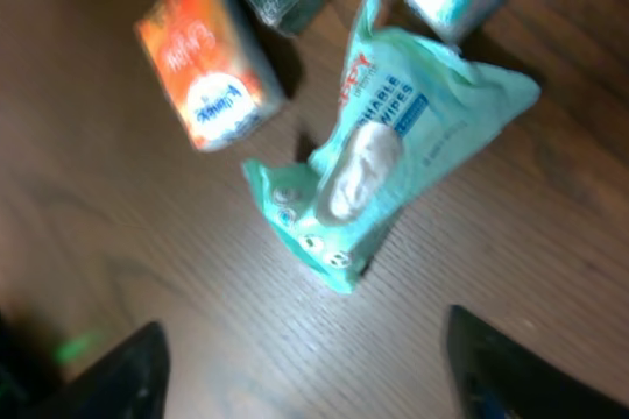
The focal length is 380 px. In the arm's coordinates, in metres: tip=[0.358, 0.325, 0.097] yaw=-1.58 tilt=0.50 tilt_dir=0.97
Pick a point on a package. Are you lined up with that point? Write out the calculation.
Package: pixel (428, 104)
Going straight down, the gripper lands at: (383, 247)
Error right in the picture ≈ 0.021 m
Error up in the picture ≈ 0.066 m
Picture right, in the arm's axes = (cos(yaw), sin(yaw)) = (cos(-1.58), sin(-1.58)) = (-0.009, -1.000)
Picture up, in the arm's axes = (-sin(yaw), cos(yaw)) = (1.000, -0.009)
Move = error right × picture right + error up × picture up = 0.021 × (-0.009, -1.000) + 0.066 × (1.000, -0.009) = (0.066, -0.022) m
New position = tip + move = (0.358, 0.325) + (0.066, -0.022) = (0.424, 0.303) m
Distance to move = √(0.066² + (-0.022)²) = 0.070 m
Lined up (within 0.02 m)? 0.070 ≥ 0.02, so no
